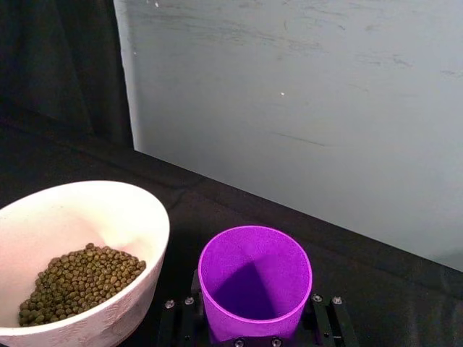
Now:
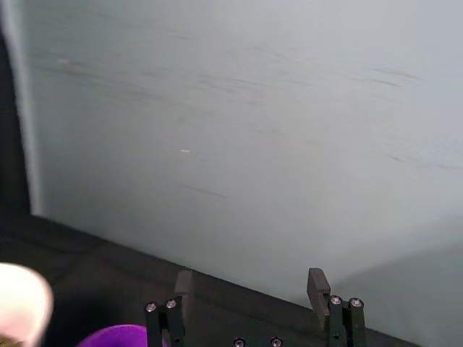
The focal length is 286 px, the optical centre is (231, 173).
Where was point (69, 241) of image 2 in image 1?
[175, 177]
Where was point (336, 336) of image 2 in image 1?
on the gripper
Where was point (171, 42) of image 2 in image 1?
out of view
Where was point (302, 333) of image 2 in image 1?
[449, 298]
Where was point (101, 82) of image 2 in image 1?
[196, 23]
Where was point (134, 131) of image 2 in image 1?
[229, 75]
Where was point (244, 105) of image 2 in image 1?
[360, 31]
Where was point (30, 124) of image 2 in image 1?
[131, 75]
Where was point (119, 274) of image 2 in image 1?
[227, 211]
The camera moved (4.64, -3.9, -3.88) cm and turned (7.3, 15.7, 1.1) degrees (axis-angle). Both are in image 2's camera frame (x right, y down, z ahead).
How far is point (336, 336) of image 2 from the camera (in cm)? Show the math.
In image 1: it moves with the camera, so can't triangulate
Estimated depth ≈ 12.3 cm
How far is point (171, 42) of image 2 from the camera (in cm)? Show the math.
In image 1: out of view, so can't triangulate
Estimated depth ≈ 58.7 cm
